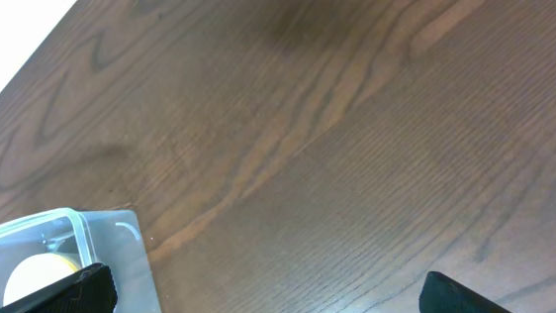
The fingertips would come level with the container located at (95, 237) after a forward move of 7.2 inches.
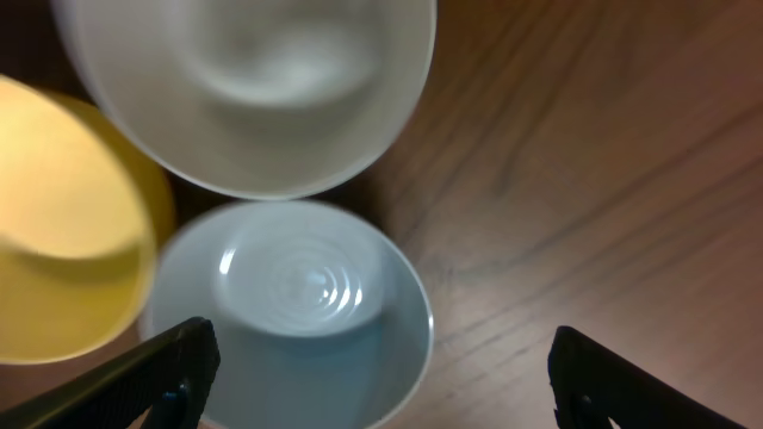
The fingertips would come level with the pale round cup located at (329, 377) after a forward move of 3.1 inches.
